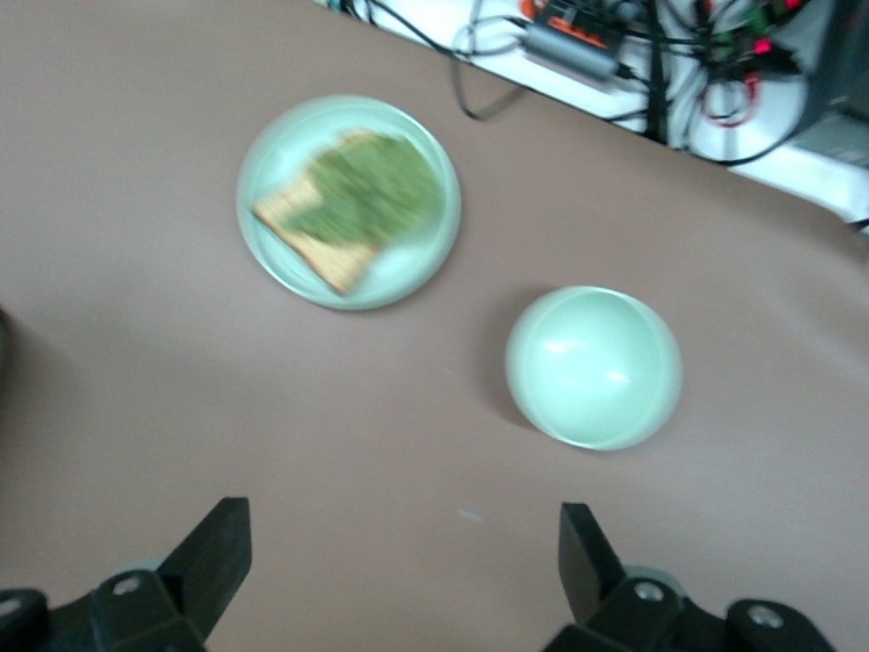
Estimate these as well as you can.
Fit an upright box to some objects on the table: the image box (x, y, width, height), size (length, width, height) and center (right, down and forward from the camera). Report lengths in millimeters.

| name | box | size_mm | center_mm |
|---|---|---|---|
| mint green bowl | [505, 287, 177, 163] | [143, 134, 48] | [140, 38, 469] |
| mint green plate | [236, 96, 226, 214] | [213, 202, 20] | [-81, -119, 506] |

